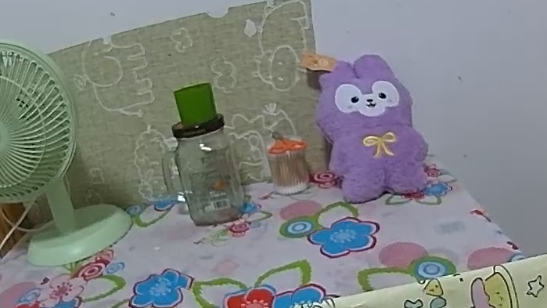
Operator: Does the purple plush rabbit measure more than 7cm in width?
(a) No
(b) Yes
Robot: (b) Yes
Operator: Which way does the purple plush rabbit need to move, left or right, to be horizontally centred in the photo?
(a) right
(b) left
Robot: (b) left
